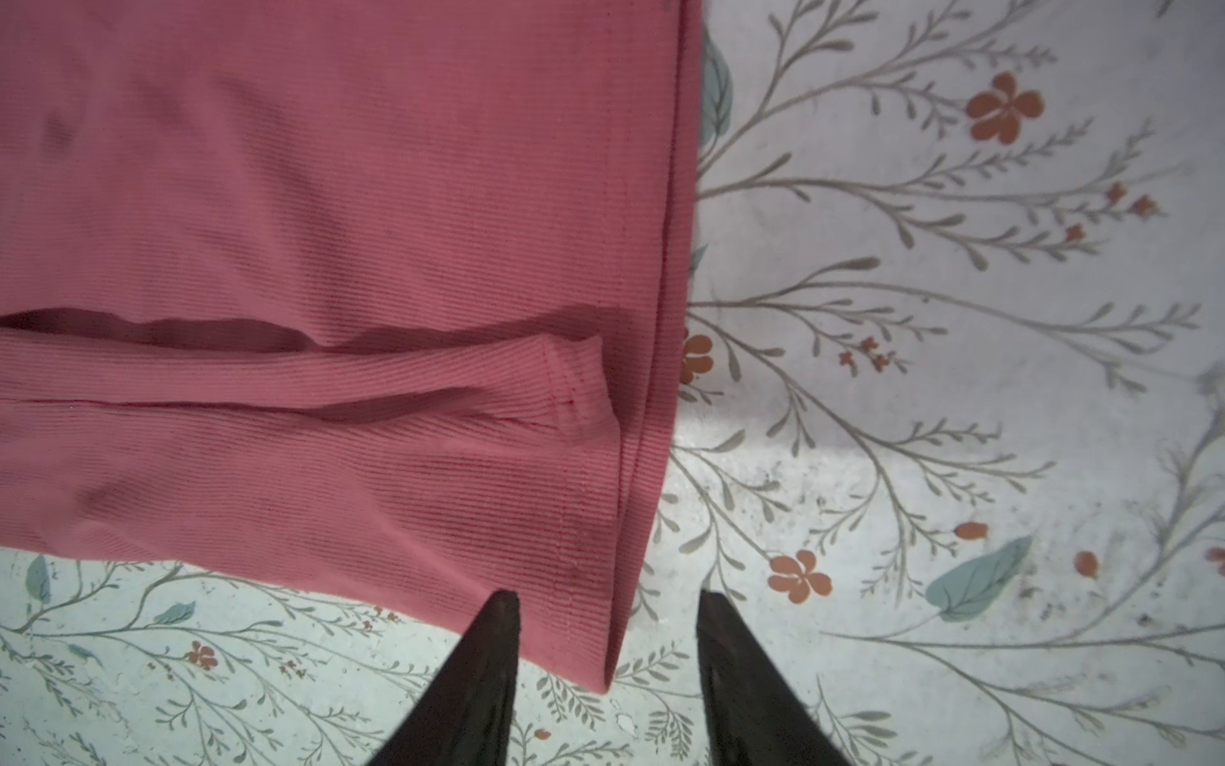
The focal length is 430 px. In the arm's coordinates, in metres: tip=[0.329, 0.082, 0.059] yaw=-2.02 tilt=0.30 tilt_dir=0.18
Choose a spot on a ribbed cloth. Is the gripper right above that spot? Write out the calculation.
Ribbed cloth: at (346, 216)
Where the gripper would land: (627, 518)
Error right in the image ≈ -0.077 m
Error up in the image ≈ 0.085 m
Image right, in the arm's axes = (cos(yaw), sin(yaw)) = (cos(-2.02), sin(-2.02)) = (-0.434, -0.901)
Image up, in the arm's axes = (-sin(yaw), cos(yaw)) = (0.901, -0.434)
Move = error right · image right + error up · image up = -0.077 · (-0.434, -0.901) + 0.085 · (0.901, -0.434) = (0.110, 0.032) m
Target = tip + move = (0.329, 0.082) + (0.110, 0.032) = (0.439, 0.114) m
Distance to move = √(0.110² + 0.032²) = 0.115 m
Lined up (within 0.02 m)? 0.115 ≥ 0.02, so no
